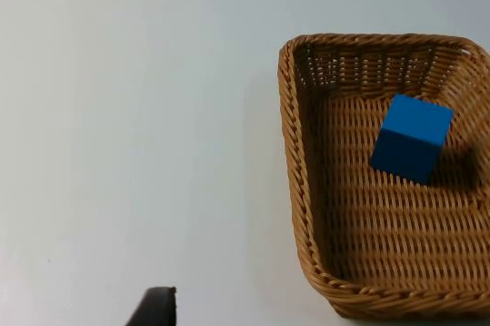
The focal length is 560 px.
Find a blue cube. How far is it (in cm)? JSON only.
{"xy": [415, 124], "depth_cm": 47.4}
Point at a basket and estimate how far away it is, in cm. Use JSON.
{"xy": [392, 247], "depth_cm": 45.8}
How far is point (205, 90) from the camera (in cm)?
60.5
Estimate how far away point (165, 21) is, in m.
0.69
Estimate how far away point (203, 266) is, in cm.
45.8
